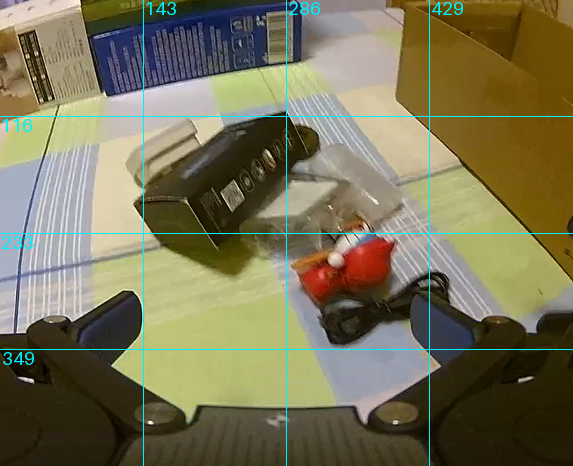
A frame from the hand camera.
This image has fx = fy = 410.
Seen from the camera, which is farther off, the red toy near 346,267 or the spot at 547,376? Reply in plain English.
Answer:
The farther one is the red toy near 346,267.
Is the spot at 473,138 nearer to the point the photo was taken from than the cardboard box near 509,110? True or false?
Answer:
false
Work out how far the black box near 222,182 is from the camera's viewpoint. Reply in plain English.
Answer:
Maybe 28.7 centimetres.
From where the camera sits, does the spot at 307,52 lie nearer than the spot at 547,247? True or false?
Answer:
false
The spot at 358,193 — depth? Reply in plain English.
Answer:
It's roughly 33.2 centimetres from the lens.
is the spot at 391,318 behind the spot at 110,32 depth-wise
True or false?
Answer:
false
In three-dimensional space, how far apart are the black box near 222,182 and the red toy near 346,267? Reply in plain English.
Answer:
Roughly 10.5 centimetres in a straight line.
